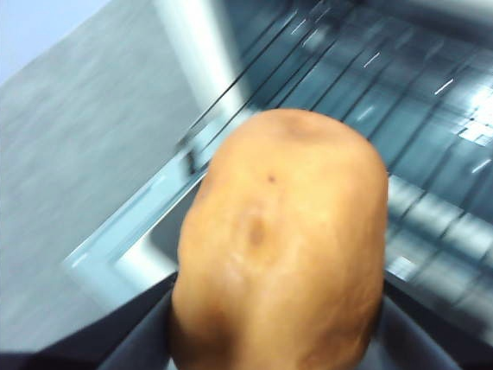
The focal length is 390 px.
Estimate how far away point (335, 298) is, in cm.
8.6
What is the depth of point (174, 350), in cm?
10.3
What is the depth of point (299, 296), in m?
0.082
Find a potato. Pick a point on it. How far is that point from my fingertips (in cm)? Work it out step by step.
Where the fingertips would meet: pixel (277, 281), depth ≈ 13.4 cm
Potato: pixel (277, 291), depth ≈ 8.1 cm
Ahead = object depth - fingertip depth = 8.1 - 13.4 = -5.3 cm
Right of the fingertips ≈ 0.0 cm
Down from the fingertips ≈ -0.8 cm
Total distance = √(ahead² + right² + down²) = √((-5.3)² + 0.0² + (-0.8)²) = 5.4 cm
